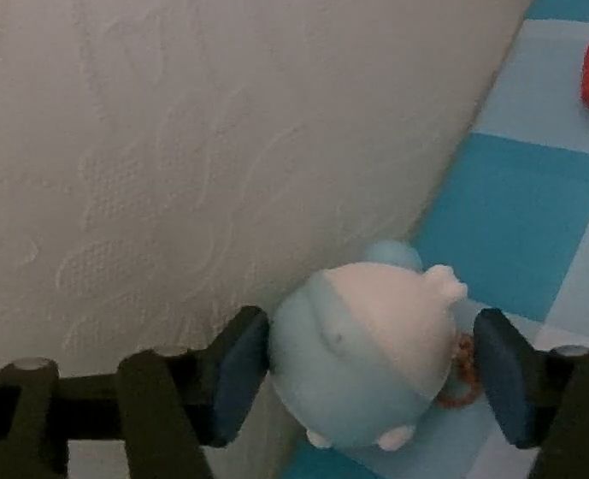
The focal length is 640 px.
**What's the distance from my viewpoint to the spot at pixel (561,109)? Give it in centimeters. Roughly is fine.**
18 centimeters

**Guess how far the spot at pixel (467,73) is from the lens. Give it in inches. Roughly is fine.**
9 inches

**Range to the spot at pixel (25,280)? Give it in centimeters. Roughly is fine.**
13 centimeters

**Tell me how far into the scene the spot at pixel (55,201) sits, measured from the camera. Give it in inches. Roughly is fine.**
5 inches

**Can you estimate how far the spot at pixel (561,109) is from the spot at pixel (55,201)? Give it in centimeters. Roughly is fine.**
15 centimeters

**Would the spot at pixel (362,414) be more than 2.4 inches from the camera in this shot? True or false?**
True

